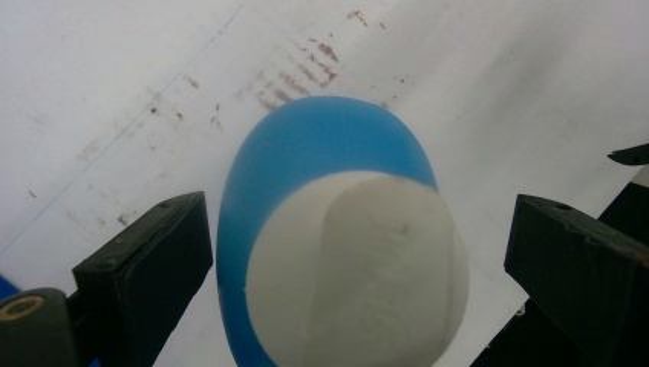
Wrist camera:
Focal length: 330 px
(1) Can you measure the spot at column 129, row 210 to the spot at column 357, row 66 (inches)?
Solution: Roughly 7.3 inches.
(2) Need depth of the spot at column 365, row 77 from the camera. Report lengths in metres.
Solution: Roughly 0.236 metres.
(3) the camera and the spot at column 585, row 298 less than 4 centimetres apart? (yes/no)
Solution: No.
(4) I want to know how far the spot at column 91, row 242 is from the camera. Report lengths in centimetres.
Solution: Roughly 21.9 centimetres.
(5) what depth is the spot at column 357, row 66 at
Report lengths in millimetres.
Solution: Roughly 235 millimetres.
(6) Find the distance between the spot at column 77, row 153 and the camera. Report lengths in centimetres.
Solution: Roughly 21.6 centimetres.
